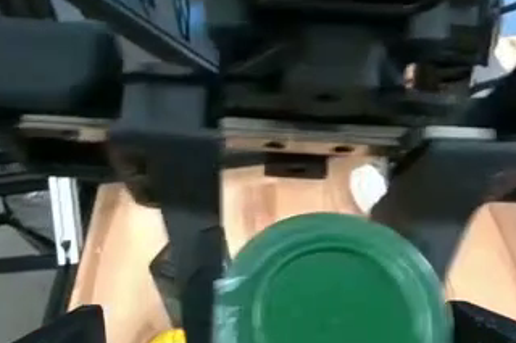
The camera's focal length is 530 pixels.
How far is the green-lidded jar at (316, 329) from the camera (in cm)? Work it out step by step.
Physical size ≈ 4.3 cm
Edge pixels: (216, 329), (450, 329)
Size in the image = 450 - 216 = 234 px
Distance from the camera = focal length · physical size / size in the image = 530 · 4.3 / 234 = 9.7 cm
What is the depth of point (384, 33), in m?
0.130
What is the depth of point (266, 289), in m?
0.099
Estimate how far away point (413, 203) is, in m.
0.134
